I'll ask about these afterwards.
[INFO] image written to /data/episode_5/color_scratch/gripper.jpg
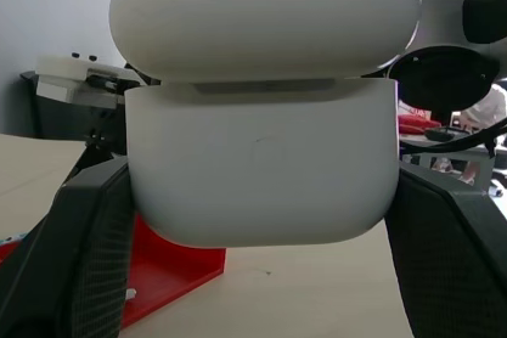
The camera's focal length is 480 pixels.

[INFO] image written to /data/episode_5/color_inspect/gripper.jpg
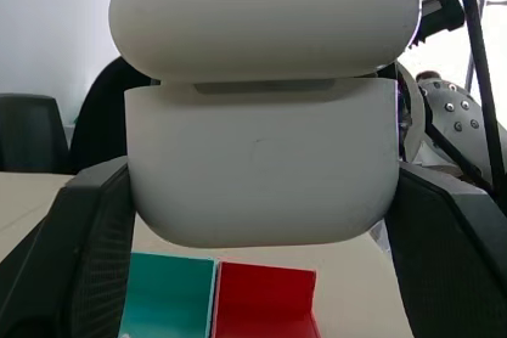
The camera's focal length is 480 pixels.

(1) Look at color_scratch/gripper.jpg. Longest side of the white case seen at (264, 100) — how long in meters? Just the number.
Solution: 0.050
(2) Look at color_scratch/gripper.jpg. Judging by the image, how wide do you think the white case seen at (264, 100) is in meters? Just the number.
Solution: 0.028
